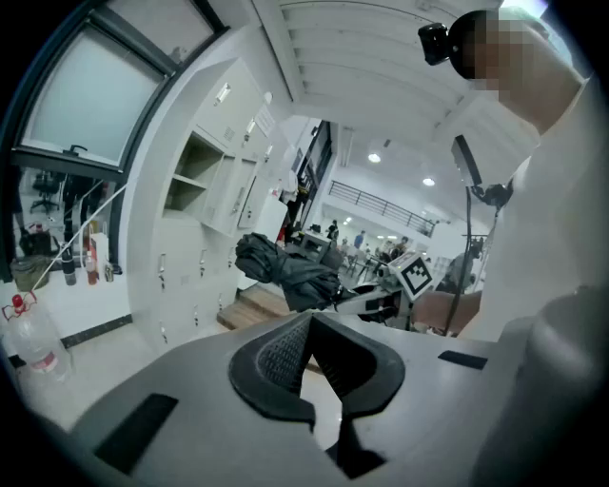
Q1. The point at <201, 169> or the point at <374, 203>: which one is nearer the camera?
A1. The point at <201, 169>

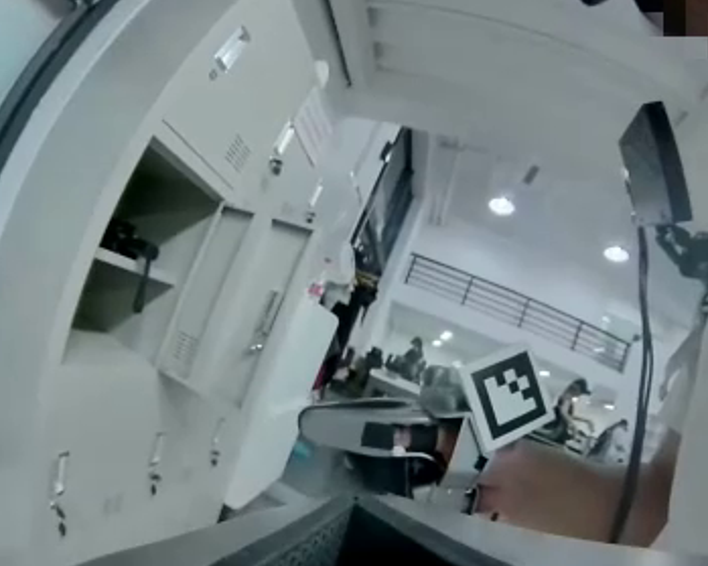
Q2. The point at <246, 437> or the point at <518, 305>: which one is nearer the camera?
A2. The point at <246, 437>

